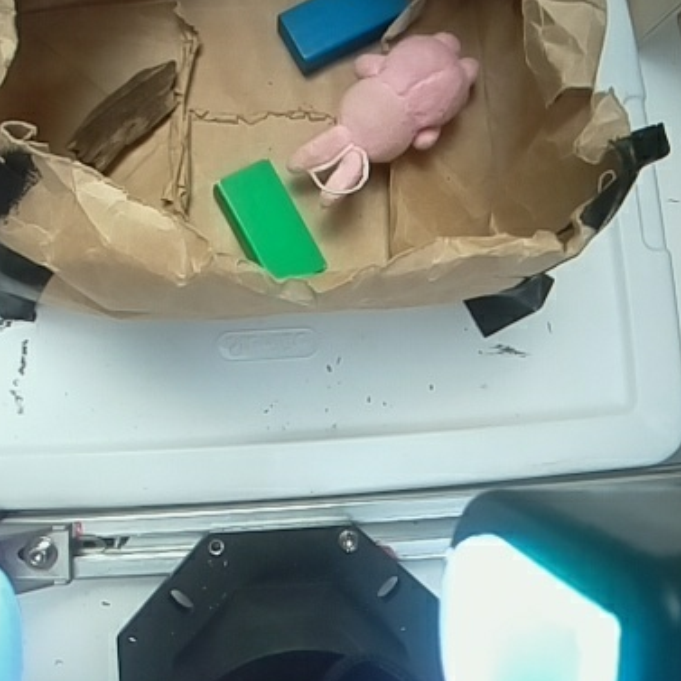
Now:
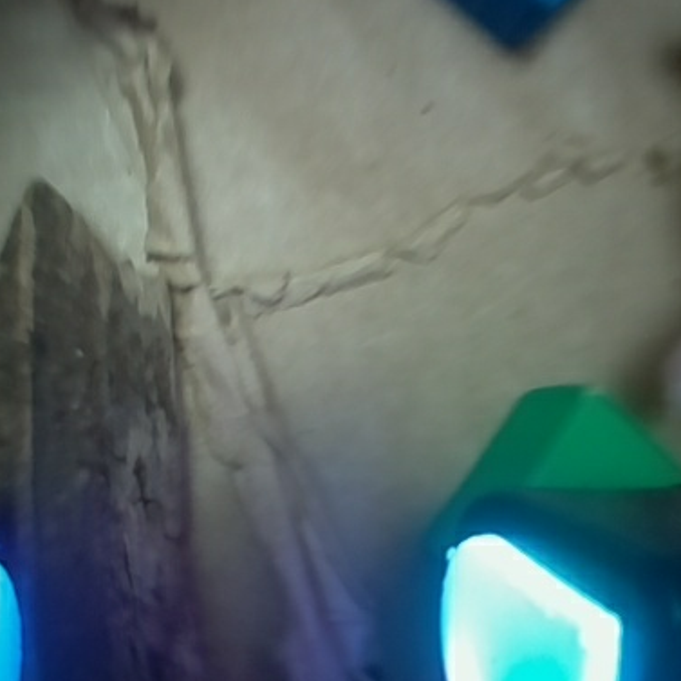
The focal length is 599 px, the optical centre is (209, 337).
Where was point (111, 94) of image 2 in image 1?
[179, 48]
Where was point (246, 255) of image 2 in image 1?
[199, 103]
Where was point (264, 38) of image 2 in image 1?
[230, 47]
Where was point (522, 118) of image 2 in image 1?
[297, 95]
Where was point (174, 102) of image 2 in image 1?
[195, 55]
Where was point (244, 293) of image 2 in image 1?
[193, 112]
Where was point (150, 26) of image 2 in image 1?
[196, 33]
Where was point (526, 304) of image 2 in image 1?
[274, 146]
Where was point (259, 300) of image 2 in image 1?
[196, 115]
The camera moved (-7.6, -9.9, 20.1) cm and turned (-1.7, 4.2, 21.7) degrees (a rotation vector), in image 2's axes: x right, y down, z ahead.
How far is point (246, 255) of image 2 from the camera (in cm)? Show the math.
Same point in image 1: (199, 103)
Lens distortion: small
Corrected for the turn = (199, 103) rotated by (1.7, -4.2, -21.7) degrees = (64, 110)
Shift in x = 64 - 246 = -182 px
Pixels from centre = 64 - 209 = -145 px
Depth = (focal length * move right - pixels from centre * move ahead) / shift = (599 * (-7.6) - (-145) * 20.1) / (-182) = (-4552.4 - (-2914.5)) / (-182) = -1637.9 / (-182) = 9.0 cm
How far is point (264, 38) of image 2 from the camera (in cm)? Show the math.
Same point in image 1: (230, 47)
Lens distortion: small
Corrected for the turn = (230, 47) rotated by (1.7, -4.2, -21.7) degrees = (73, 45)
Shift in x = 73 - 264 = -191 px
Pixels from centre = 73 - 209 = -136 px
Depth = (focal length * move right - pixels from centre * move ahead) / shift = (599 * (-7.6) - (-136) * 20.1) / (-191) = (-4552.4 - (-2733.6)) / (-191) = -1818.8 / (-191) = 9.5 cm
